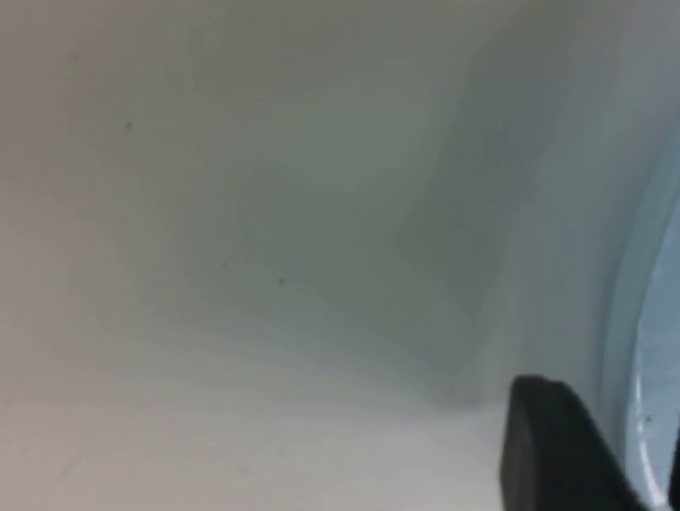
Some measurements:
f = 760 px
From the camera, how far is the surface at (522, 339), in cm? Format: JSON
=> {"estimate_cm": 13}
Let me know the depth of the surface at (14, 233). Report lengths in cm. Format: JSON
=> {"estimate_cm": 11}
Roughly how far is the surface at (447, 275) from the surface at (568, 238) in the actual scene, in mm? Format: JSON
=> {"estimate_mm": 22}
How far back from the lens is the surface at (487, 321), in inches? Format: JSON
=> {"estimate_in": 5}
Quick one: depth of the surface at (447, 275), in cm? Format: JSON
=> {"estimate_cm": 12}
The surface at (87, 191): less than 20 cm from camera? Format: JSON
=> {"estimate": true}
